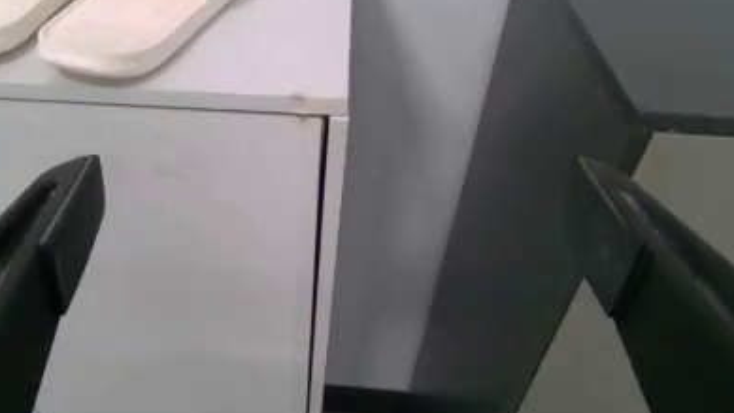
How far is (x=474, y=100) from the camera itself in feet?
2.219

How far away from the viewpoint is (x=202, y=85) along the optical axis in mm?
336

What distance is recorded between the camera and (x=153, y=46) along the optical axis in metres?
0.336

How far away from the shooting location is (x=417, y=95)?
2.198ft

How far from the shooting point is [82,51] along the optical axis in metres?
0.318

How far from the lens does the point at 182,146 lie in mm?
353

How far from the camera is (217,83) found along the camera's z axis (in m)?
0.339

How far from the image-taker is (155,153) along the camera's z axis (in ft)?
1.161
